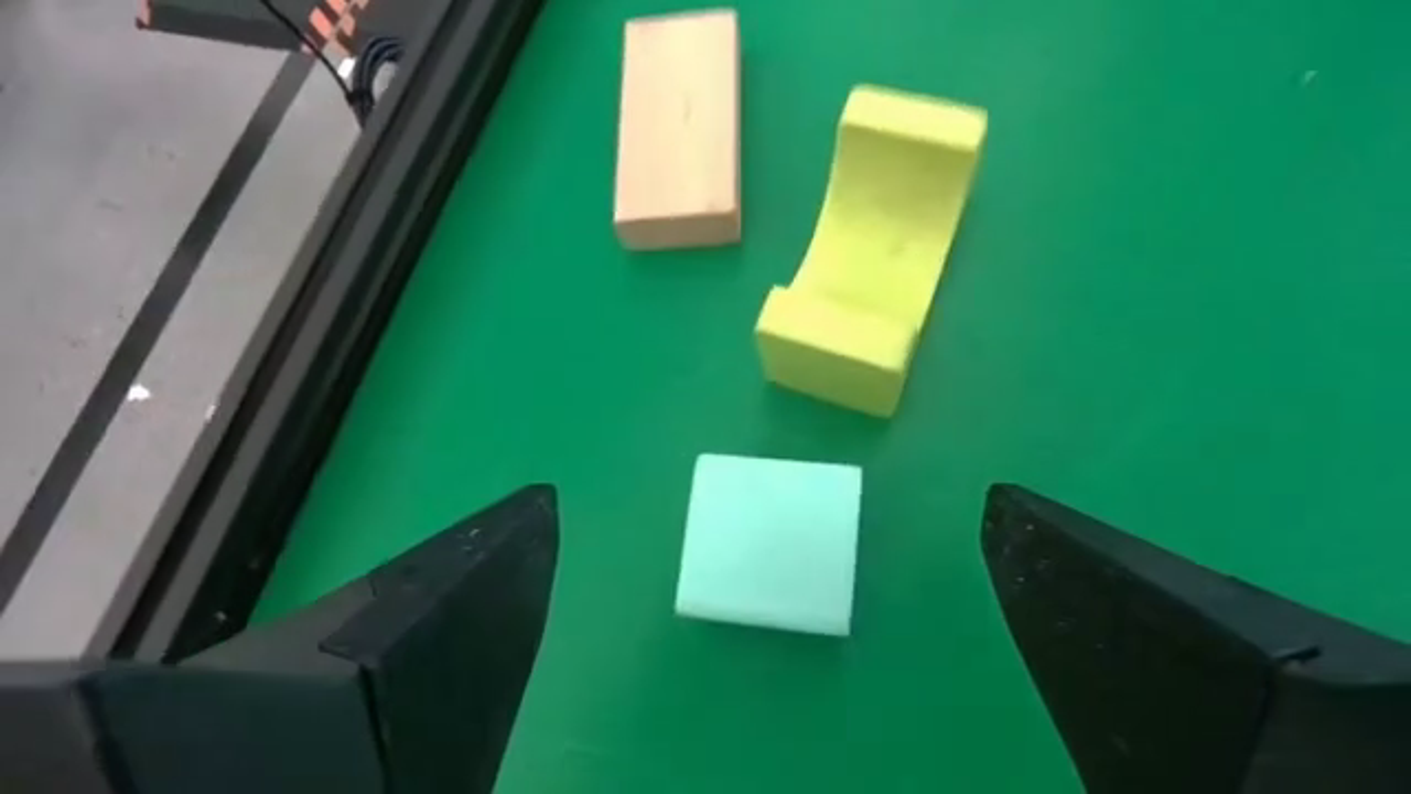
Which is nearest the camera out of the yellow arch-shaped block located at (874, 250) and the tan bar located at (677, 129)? The yellow arch-shaped block
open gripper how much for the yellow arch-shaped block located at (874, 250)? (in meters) 0.028 m
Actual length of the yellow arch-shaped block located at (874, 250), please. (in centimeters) 6.7 cm
